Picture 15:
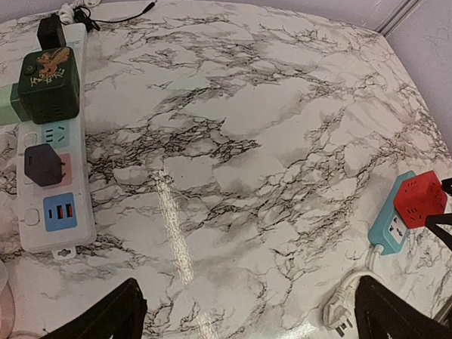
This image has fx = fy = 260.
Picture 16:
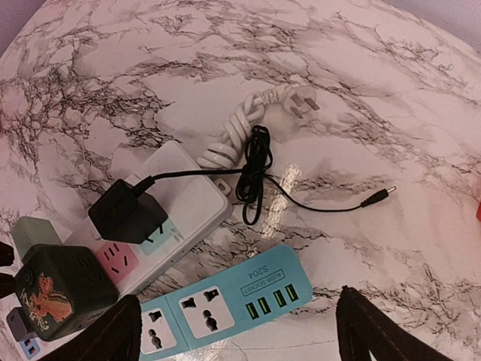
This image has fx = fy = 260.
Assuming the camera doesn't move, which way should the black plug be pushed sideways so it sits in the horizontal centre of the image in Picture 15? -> right
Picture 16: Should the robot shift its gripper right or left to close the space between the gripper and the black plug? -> left
